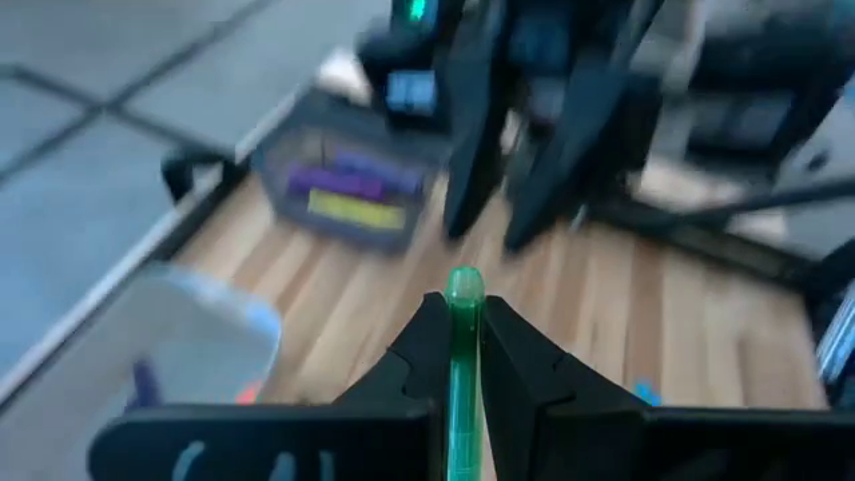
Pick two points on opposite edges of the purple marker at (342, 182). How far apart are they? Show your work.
Real size ≈ 12.0 cm
Opposite edges: (289, 177), (383, 187)
Size in the image = √((383 − 289)² + (187 − 177)²) = 95 px
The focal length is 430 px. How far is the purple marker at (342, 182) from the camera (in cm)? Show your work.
Depth = focal length × real size / size in the image = 430 × 12.0 / 95 = 54.3 cm
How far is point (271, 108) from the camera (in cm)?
185.3
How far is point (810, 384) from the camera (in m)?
0.49
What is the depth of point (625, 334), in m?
0.49
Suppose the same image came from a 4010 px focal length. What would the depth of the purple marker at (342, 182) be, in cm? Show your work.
Depth = focal length × real size / size in the image = 4010 × 12.0 / 95 = 506.5 cm
